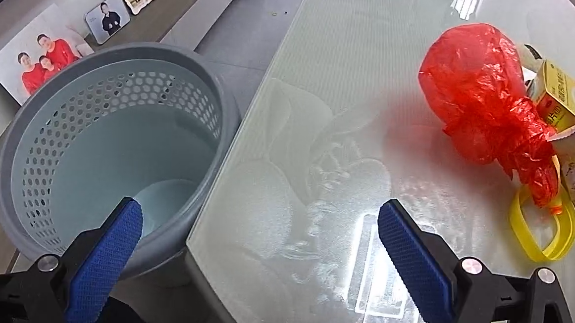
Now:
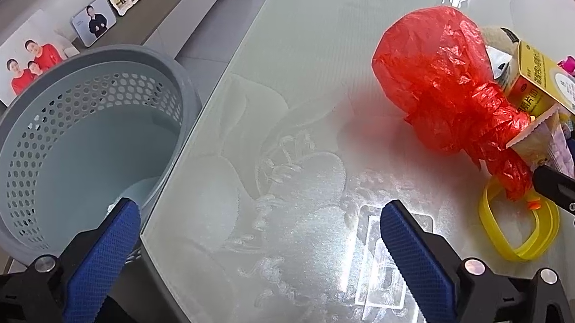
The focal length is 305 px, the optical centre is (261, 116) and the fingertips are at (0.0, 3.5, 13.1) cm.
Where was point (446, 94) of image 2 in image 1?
[488, 108]
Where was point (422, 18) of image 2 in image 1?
[466, 34]
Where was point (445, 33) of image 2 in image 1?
[488, 50]
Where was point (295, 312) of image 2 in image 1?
[349, 317]
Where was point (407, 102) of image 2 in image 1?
[451, 114]
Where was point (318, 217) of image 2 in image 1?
[368, 223]
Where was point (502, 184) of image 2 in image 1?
[531, 191]
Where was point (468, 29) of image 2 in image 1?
[506, 47]
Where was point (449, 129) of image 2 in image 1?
[486, 140]
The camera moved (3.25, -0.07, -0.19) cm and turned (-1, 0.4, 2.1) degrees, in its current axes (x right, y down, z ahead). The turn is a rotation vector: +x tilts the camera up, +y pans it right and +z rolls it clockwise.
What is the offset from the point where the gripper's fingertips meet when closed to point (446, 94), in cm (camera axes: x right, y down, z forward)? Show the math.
Same point in image 1: (488, 108)
Lens distortion: too large to triangulate
Depth by eye ≈ 15.3 cm
Right of the camera ≈ 10.8 cm
Down from the camera ≈ -1.3 cm
Offset = (right, down, depth) − fingertips = (10.8, -1.3, 15.3) − (0.0, 3.5, 13.1) = (10.8, -4.8, 2.2) cm
Would closing now pinch that exact spot? no
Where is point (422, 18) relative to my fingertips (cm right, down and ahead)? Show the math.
Same point in image 1: (466, 34)
Lens distortion: too large to triangulate
Depth by eye ≈ 17.0 cm
Right of the camera ≈ 10.4 cm
Down from the camera ≈ -6.4 cm
Offset = (right, down, depth) − fingertips = (10.4, -6.4, 17.0) − (0.0, 3.5, 13.1) = (10.4, -9.9, 3.9) cm
Would closing now pinch that exact spot? no
